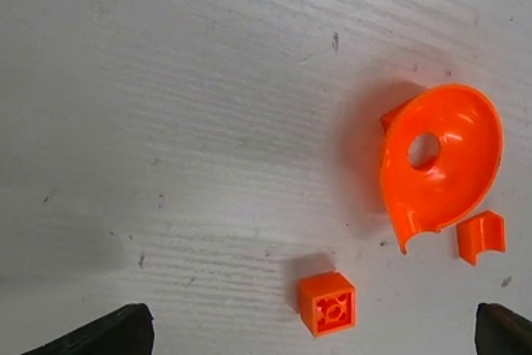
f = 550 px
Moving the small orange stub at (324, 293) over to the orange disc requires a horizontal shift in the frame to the right.
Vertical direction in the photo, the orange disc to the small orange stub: down.
